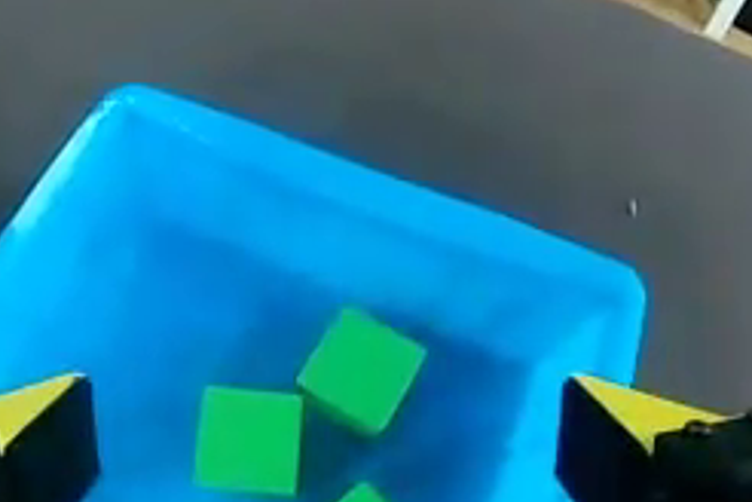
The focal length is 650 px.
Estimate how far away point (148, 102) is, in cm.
18.8
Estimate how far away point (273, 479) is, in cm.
16.4
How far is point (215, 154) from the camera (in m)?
0.188
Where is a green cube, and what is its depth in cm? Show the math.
Position in the image: (362, 371)
Edges: (320, 349), (402, 396)
Apparent size = √((402 - 320)² + (396 - 349)²) = 95 px
Actual size ≈ 2.8 cm
Distance from the camera = focal length · actual size / apparent size = 650 · 2.8 / 95 = 19.2 cm
